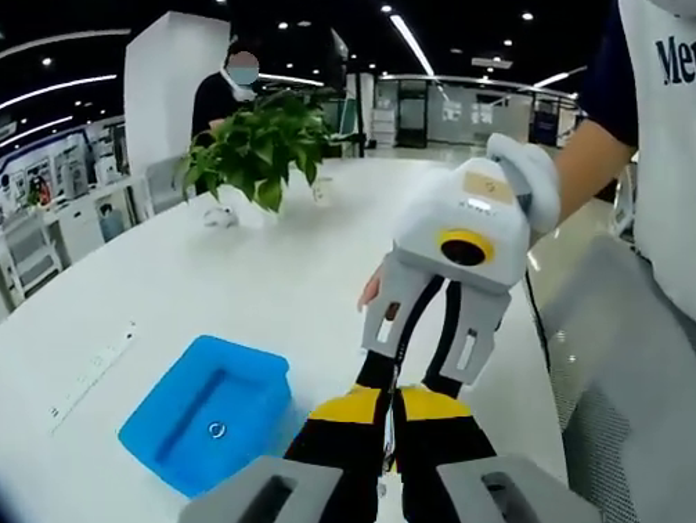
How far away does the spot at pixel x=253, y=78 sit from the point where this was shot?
127.3 centimeters.
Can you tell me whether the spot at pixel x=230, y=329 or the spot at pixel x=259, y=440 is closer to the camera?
The spot at pixel x=259, y=440.
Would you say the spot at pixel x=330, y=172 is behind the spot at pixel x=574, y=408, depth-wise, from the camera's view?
Yes.
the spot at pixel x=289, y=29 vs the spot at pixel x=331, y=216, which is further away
The spot at pixel x=289, y=29.
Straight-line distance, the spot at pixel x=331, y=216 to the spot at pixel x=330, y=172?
67.7 centimeters.
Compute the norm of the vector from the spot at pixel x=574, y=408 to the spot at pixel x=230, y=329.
46.4 centimeters.
